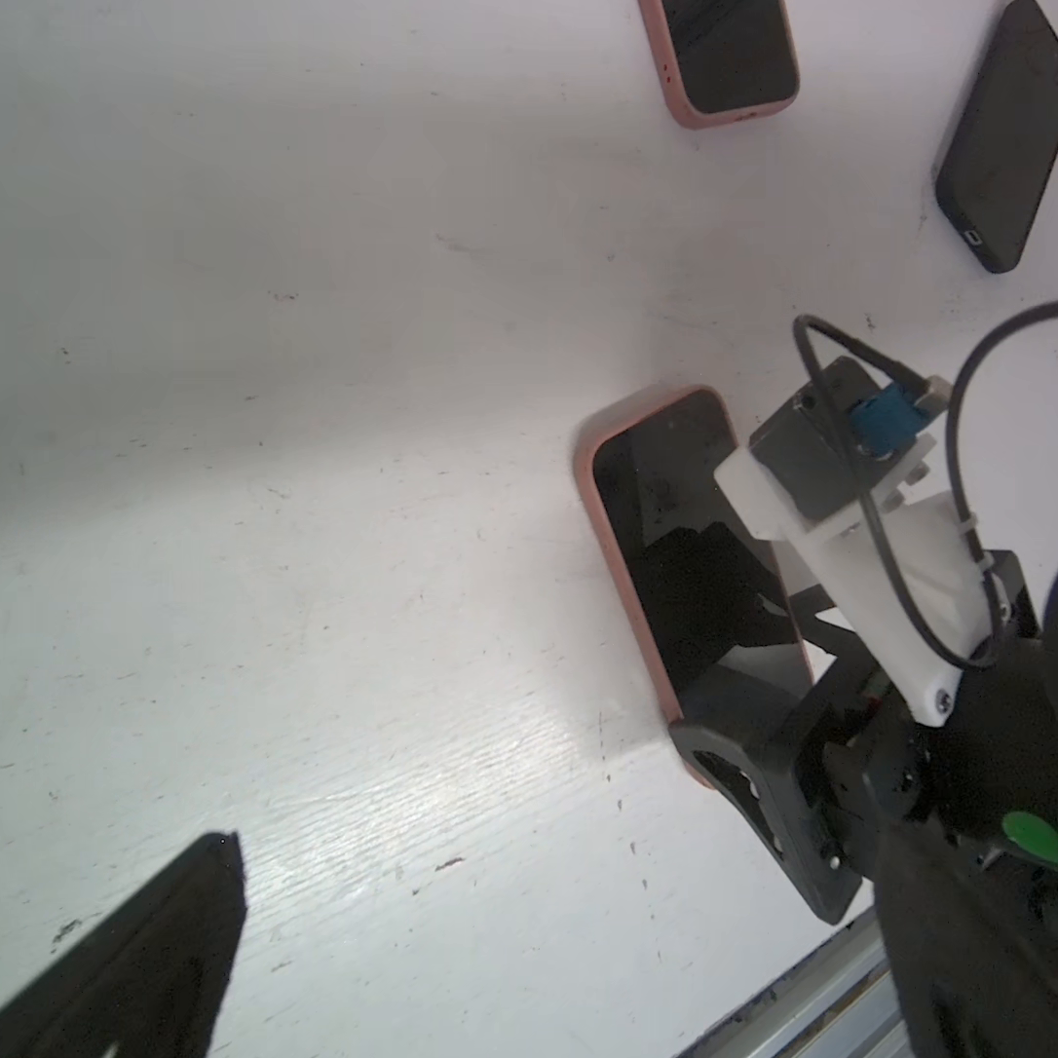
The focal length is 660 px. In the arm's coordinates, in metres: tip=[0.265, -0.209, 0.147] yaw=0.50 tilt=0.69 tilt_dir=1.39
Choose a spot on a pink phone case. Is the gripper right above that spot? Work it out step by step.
Pink phone case: at (686, 113)
Where the gripper would land: (374, 674)
Offset right in the image ≈ 0.125 m
Offset up in the image ≈ 0.208 m
Image right, in the arm's axes = (cos(yaw), sin(yaw)) = (cos(0.50), sin(0.50)) = (0.878, 0.479)
Image up, in the arm's axes = (-sin(yaw), cos(yaw)) = (-0.479, 0.878)
Move = offset right × image right + offset up × image up = 0.125 × (0.878, 0.479) + 0.208 × (-0.479, 0.878) = (0.010, 0.242) m
New position = tip + move = (0.265, -0.209) + (0.010, 0.242) = (0.275, 0.033) m
Length of the move = √(0.010² + 0.242²) = 0.242 m
Lined up (within 0.02 m)? 0.242 ≥ 0.02, so no
